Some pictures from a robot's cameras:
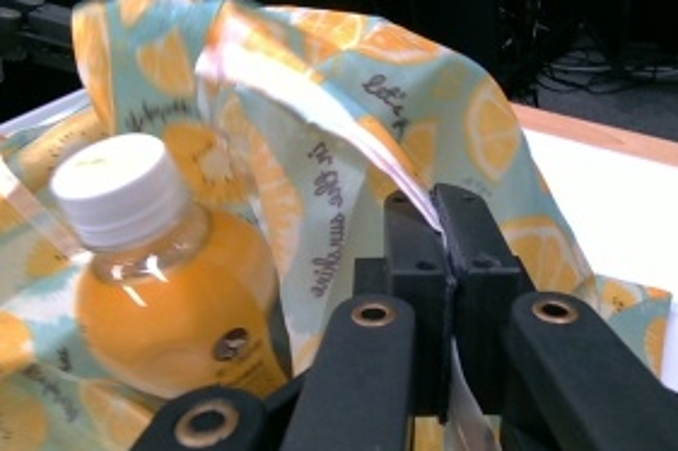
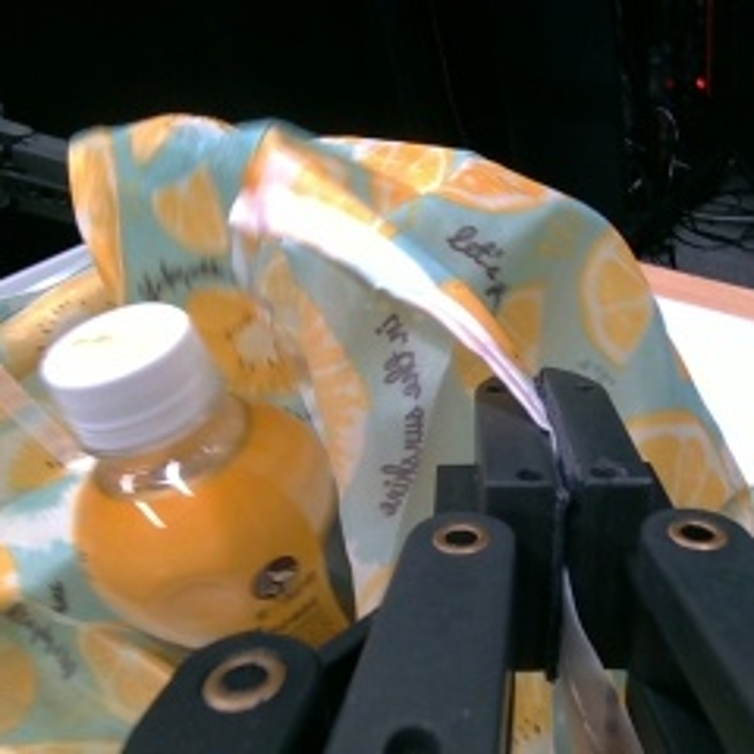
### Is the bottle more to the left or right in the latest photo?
Left

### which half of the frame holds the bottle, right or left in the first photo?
Left

